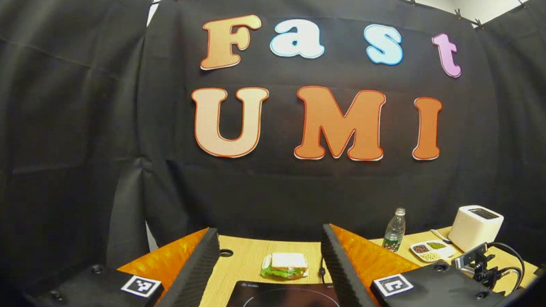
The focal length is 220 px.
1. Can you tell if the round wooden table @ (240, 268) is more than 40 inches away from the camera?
nope
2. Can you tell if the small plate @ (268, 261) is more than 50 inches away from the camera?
nope
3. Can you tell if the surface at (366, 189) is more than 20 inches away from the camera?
yep
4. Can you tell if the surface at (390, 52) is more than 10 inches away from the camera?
yep
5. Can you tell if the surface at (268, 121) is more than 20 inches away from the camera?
yep
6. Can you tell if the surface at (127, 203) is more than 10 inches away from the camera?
yep
